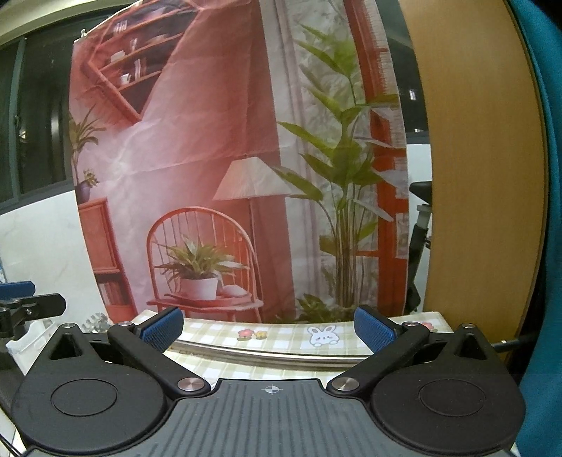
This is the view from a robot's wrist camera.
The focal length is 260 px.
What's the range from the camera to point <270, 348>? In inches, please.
22.8 in
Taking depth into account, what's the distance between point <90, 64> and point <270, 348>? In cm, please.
121.6 cm
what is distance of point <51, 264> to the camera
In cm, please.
111.0 cm
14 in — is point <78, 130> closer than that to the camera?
no
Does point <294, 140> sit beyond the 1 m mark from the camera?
no
